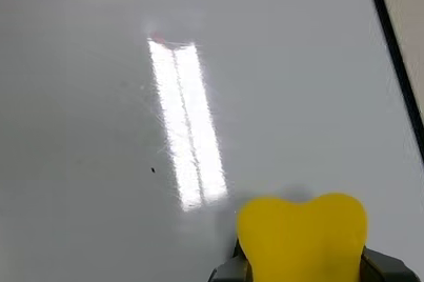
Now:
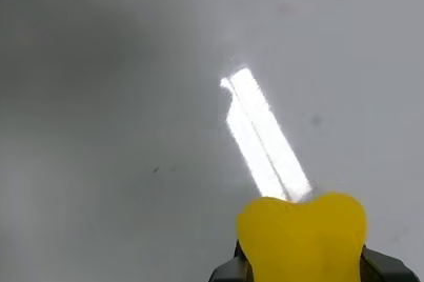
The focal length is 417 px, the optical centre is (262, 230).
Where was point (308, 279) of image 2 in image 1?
moved
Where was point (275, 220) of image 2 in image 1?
moved
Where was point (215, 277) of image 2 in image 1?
on the gripper
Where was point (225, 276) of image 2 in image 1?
on the gripper
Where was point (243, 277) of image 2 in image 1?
on the gripper
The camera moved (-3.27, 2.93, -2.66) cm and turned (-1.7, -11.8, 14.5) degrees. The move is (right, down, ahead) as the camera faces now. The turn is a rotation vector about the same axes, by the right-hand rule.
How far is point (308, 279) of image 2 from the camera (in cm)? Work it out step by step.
Same point in image 1: it moved, so can't triangulate
Depth by eye ≈ 8.9 cm
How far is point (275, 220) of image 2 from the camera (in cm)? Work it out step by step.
Same point in image 1: it moved, so can't triangulate
Depth by eye ≈ 9.5 cm
